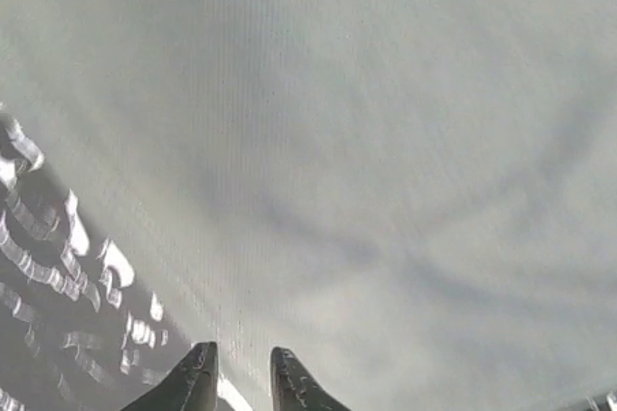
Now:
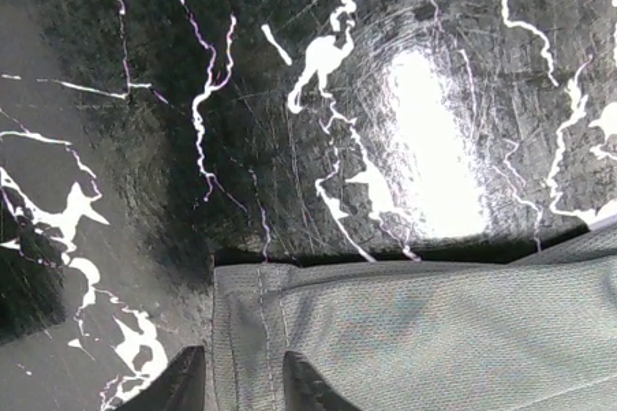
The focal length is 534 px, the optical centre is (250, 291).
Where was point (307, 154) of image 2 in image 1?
out of view
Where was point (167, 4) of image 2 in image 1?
out of view
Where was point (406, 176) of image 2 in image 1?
out of view
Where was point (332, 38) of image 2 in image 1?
out of view
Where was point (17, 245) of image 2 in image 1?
out of view
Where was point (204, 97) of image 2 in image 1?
out of view
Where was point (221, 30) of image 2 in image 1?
out of view
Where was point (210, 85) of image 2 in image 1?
out of view
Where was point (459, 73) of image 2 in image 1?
out of view
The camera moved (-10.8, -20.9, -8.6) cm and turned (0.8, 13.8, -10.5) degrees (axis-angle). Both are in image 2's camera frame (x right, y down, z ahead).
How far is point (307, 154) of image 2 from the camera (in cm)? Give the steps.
Match in image 1: out of view, so can't triangulate
Estimated depth ≈ 14.8 cm
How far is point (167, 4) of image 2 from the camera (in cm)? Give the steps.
Match in image 1: out of view, so can't triangulate
Estimated depth ≈ 13.1 cm
